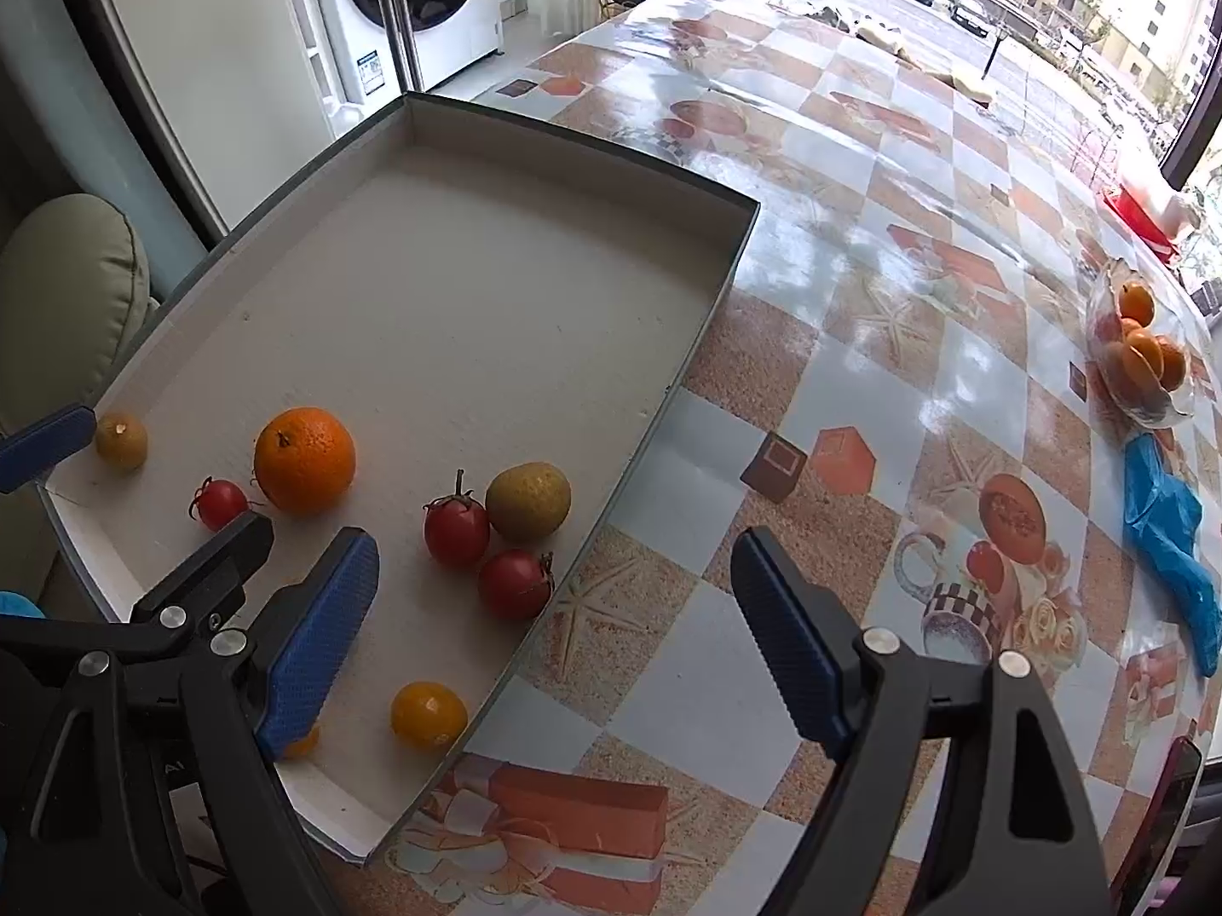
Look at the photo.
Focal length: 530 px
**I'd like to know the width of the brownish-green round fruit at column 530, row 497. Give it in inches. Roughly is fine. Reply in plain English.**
It's about 1 in across.

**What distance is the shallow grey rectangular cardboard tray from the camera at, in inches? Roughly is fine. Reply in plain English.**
9 in, roughly.

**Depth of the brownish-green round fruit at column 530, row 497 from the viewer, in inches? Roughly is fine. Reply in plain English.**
It's 6 in away.

